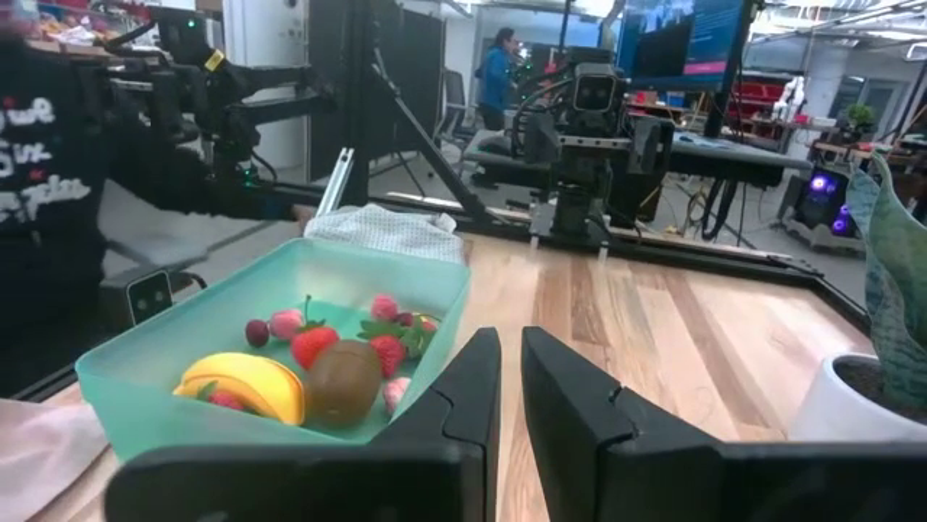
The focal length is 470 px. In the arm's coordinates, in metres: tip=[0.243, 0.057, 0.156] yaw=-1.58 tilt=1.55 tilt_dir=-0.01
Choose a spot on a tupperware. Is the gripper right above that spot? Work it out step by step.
Tupperware: pixel (145, 399)
Spot straight below the gripper: below the image
Gap right in the image ≈ -0.164 m
Gap up in the image ≈ 0.110 m
Image right, in the arm's axes = (cos(yaw), sin(yaw)) = (cos(-1.58), sin(-1.58)) = (-0.009, -1.000)
Image up, in the arm's axes = (-sin(yaw), cos(yaw)) = (1.000, -0.009)
Move = gap right · image right + gap up · image up = -0.164 · (-0.009, -1.000) + 0.110 · (1.000, -0.009) = (0.111, 0.163) m
Goal = tip + move = (0.243, 0.057) + (0.111, 0.163) = (0.354, 0.220) m
Distance to move = √(0.111² + 0.163²) = 0.197 m
Lined up (within 0.02 m)? 0.197 ≥ 0.02, so no
